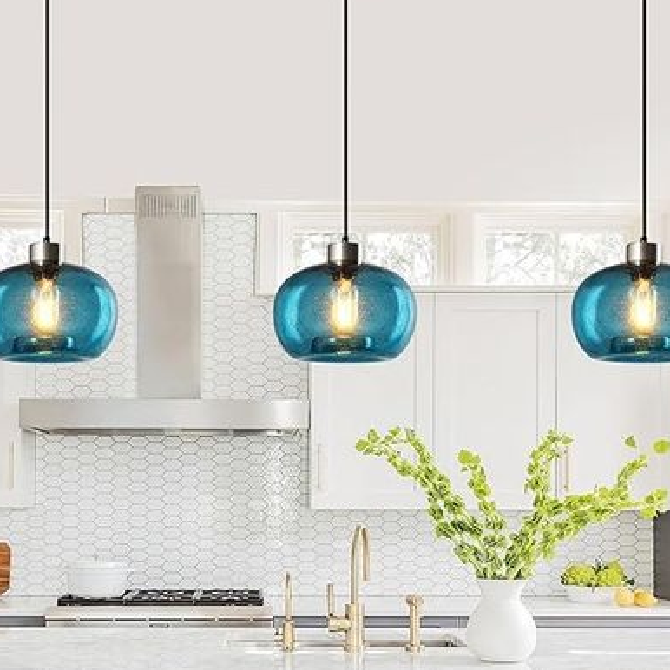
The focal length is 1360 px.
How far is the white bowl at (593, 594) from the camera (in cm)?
540.2
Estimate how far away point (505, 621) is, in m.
3.08
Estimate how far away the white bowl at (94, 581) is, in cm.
539.8
